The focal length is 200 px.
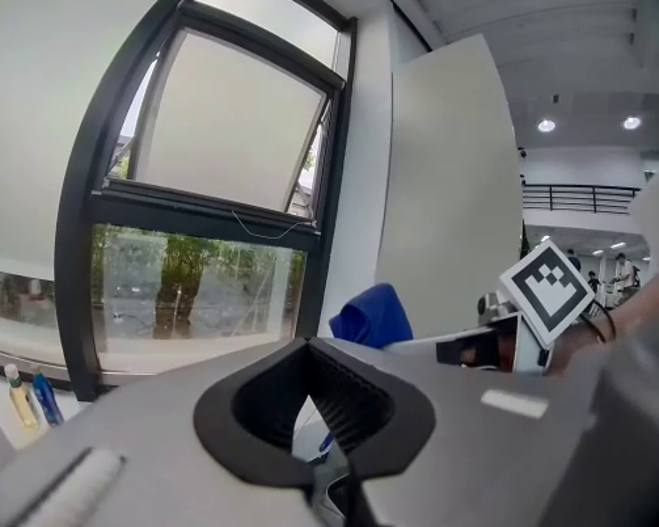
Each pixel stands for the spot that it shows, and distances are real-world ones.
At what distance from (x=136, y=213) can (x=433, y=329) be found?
3.040ft

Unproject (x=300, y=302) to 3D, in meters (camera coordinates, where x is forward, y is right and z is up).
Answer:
(0.955, -0.139, -0.191)

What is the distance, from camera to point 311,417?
580 mm

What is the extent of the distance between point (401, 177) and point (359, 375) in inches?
27.60

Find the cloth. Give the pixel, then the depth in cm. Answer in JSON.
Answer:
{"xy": [374, 312], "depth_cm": 17.3}

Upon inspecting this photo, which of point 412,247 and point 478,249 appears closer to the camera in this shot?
point 478,249

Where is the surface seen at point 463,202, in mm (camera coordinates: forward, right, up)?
(491, 378, 163)

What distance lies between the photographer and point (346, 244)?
0.810 meters

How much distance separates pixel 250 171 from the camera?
82.8 centimetres

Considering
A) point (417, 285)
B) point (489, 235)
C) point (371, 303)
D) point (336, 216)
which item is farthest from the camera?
point (336, 216)

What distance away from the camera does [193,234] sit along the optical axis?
1.753 ft

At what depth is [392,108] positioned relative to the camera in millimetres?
654

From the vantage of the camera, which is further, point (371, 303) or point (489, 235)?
point (489, 235)

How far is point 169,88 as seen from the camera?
0.459m

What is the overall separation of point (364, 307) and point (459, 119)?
2.240 feet

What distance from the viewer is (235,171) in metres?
0.783

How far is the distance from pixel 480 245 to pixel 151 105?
4.047 ft

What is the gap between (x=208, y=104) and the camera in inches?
23.08
